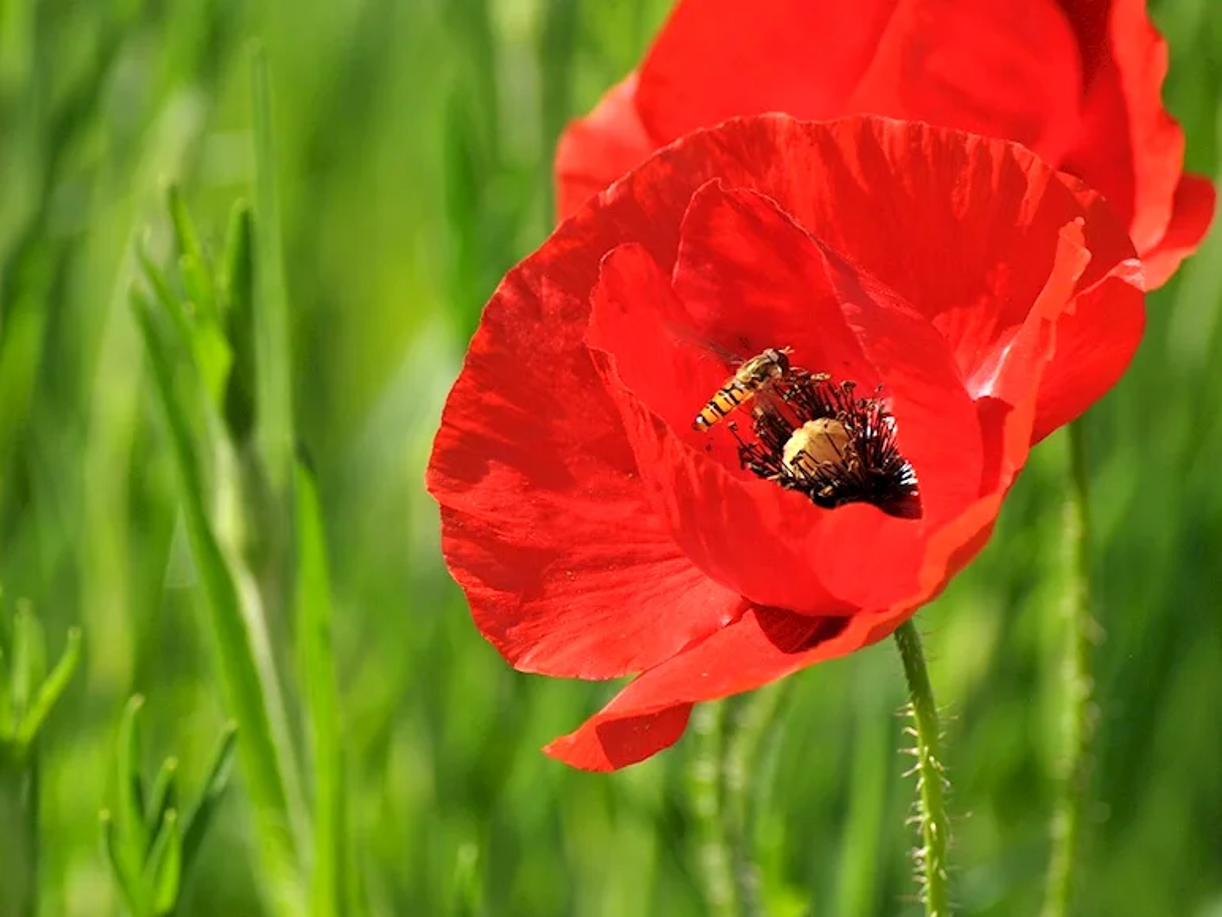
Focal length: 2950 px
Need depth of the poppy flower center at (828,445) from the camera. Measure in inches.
~10.6 inches
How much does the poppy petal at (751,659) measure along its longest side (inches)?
~1.7 inches
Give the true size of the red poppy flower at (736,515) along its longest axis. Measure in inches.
~2.5 inches
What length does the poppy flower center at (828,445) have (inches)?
~0.7 inches
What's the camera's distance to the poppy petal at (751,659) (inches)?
~9.5 inches
